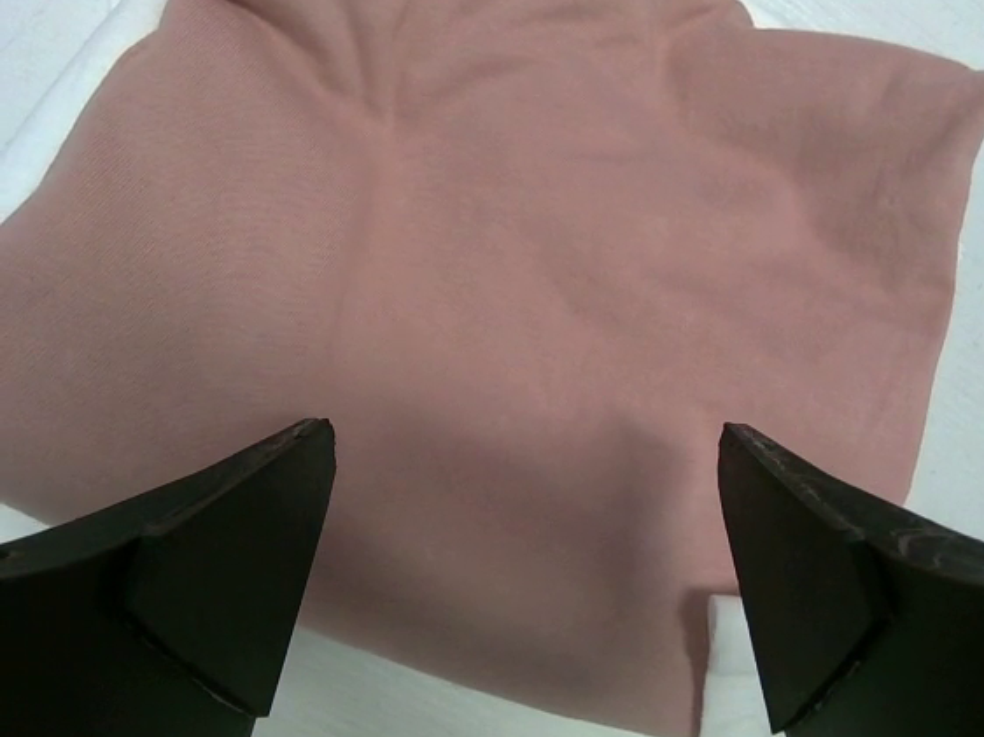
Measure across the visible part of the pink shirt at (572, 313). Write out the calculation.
Actual span ~ 24.0 cm
Endpoints: (74, 130), (919, 441)
Apparent span = sqrt((919 - 74)**2 + (441 - 130)**2) = 900 px
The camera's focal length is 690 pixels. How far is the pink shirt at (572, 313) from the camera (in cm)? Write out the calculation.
Depth = focal length * actual span / apparent span = 690 * 24.0 / 900 = 18.4 cm
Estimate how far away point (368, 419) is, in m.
0.176
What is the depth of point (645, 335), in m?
0.193
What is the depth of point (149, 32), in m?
0.186
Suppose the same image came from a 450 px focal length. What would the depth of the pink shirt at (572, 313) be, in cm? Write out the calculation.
Depth = focal length * actual span / apparent span = 450 * 24.0 / 900 = 12.0 cm
